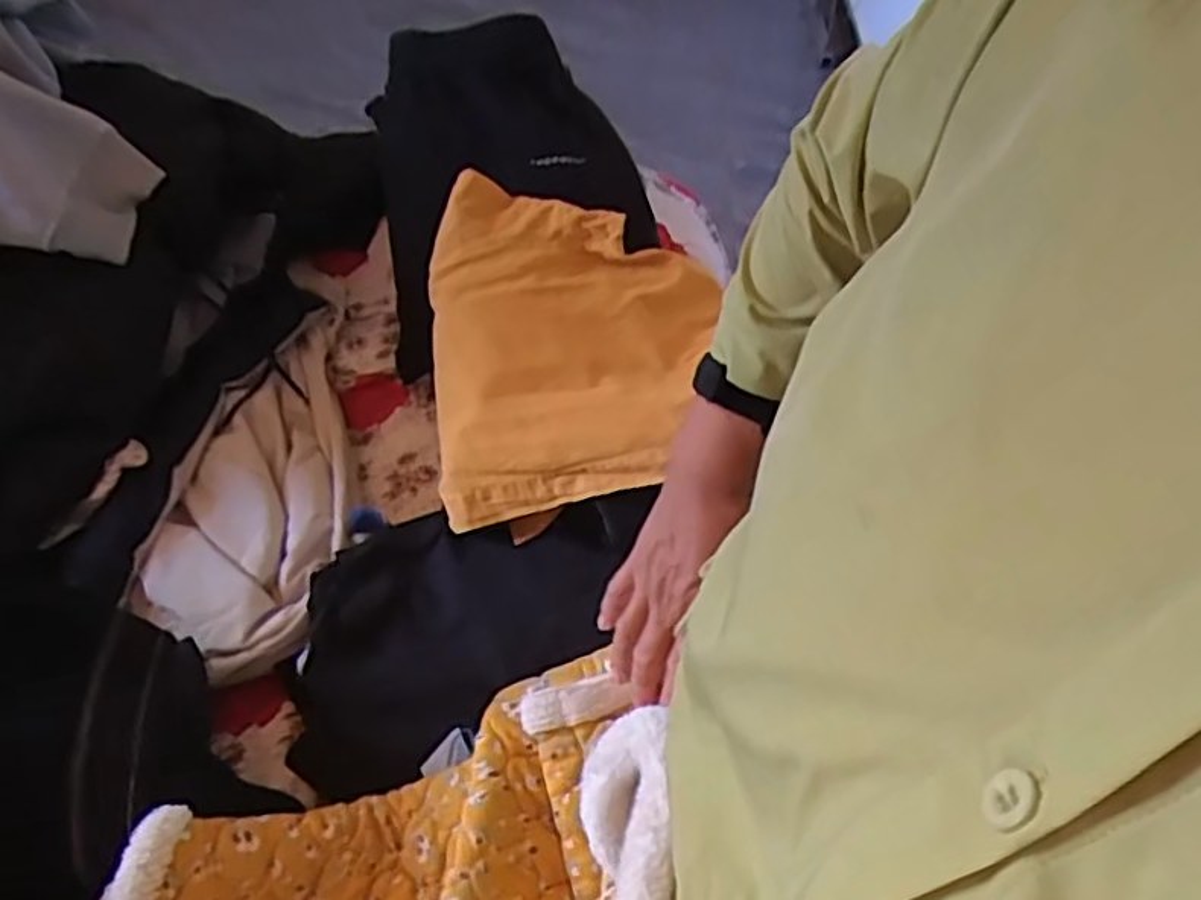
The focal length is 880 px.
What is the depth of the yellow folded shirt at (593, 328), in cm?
81.9
